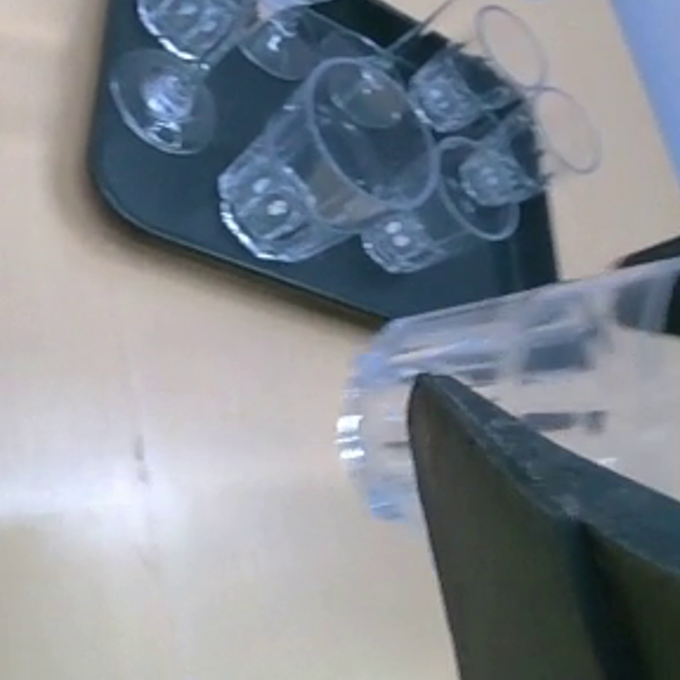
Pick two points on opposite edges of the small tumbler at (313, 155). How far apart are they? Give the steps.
Real size ≈ 7.1 cm
Edge pixels: (274, 116), (376, 218)
Size in pixels = √((376 − 274)² + (218 − 116)²) = 144 px
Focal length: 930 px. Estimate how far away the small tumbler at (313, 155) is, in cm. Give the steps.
Distance from the camera = focal length × real size ÷ size in pixels = 930 × 7.1 ÷ 144 = 45.9 cm
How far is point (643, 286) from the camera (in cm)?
24.2
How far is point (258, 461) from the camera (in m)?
0.45
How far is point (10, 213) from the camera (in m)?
0.42
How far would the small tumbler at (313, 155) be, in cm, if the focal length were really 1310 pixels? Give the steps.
Distance from the camera = focal length × real size ÷ size in pixels = 1310 × 7.1 ÷ 144 = 64.6 cm
